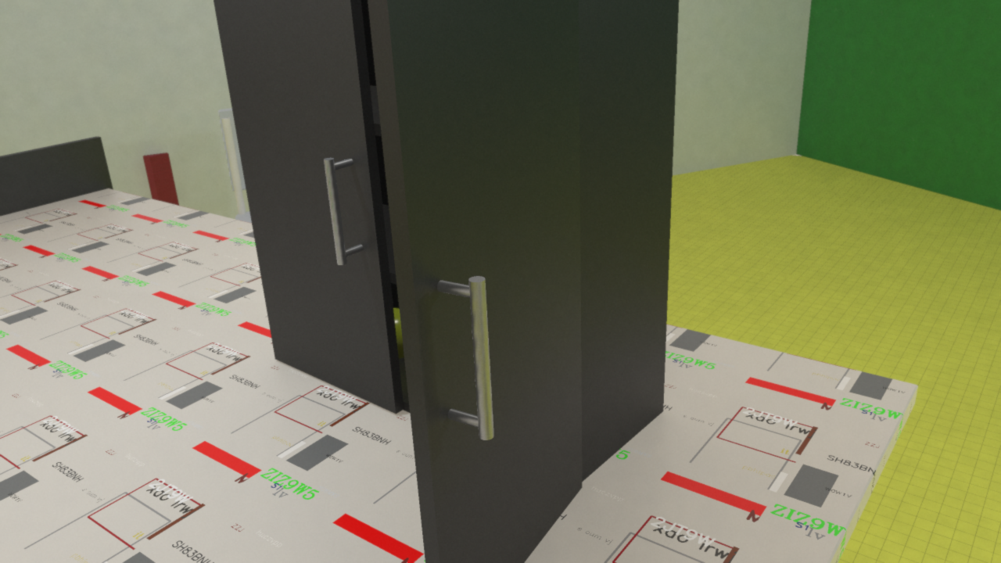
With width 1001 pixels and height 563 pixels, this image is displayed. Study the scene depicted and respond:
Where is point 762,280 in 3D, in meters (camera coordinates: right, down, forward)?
(1.108, -0.005, 3.370)

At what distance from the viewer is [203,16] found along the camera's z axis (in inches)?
142.56

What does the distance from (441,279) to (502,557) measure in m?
0.290

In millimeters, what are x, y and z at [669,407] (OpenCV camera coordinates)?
(208, 155, 983)

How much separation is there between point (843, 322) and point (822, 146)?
246.9cm

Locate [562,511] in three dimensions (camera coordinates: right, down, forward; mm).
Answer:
(63, 232, 803)

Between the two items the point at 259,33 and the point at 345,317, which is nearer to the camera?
the point at 259,33

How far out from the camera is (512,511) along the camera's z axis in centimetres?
70.1

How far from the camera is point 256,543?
0.786 m

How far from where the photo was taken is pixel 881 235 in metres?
3.803

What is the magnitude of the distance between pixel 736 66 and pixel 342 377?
4414 mm

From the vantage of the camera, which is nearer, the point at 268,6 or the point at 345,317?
the point at 268,6

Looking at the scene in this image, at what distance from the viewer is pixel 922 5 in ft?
13.935

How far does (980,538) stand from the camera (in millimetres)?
1884

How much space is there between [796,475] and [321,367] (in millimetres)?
605

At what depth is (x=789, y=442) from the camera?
35.54 inches

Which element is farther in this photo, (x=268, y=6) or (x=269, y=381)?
(x=269, y=381)

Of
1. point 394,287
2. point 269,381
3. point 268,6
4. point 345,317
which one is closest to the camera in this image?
point 268,6

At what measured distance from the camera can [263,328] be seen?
124.9cm

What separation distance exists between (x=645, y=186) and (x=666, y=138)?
58 millimetres

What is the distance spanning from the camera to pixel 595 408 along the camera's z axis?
0.841 metres

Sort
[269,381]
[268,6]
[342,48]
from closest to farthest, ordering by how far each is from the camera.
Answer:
[342,48] → [268,6] → [269,381]

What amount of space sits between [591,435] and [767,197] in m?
3.913
